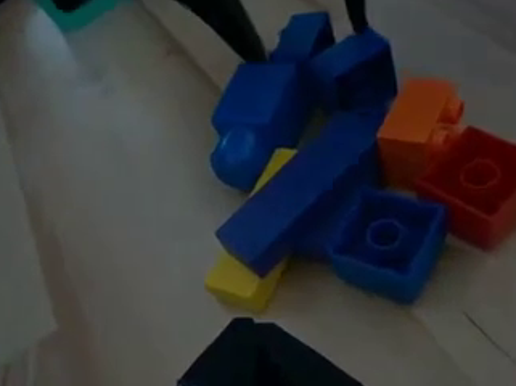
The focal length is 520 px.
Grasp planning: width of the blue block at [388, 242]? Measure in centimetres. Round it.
I'd put it at 4 centimetres.
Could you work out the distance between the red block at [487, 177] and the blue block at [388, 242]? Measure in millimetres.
Approximately 43 millimetres.
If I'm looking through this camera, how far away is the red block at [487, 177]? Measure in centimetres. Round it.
Around 19 centimetres.
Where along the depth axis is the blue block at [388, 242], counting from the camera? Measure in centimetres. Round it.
It's about 19 centimetres away.
